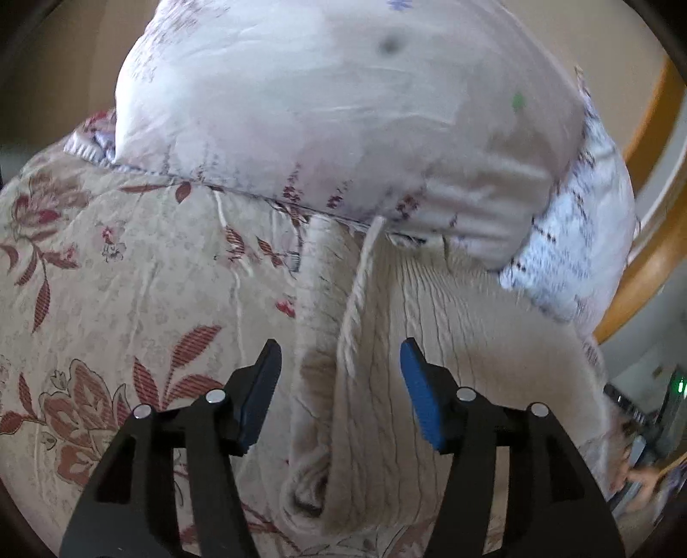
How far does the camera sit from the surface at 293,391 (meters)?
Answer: 0.13
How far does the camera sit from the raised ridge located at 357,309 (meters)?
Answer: 0.17
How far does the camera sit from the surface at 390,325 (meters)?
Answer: 0.19
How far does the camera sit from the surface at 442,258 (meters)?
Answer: 0.28
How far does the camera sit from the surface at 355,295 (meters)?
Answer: 0.18
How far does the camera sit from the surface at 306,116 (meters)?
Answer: 0.16
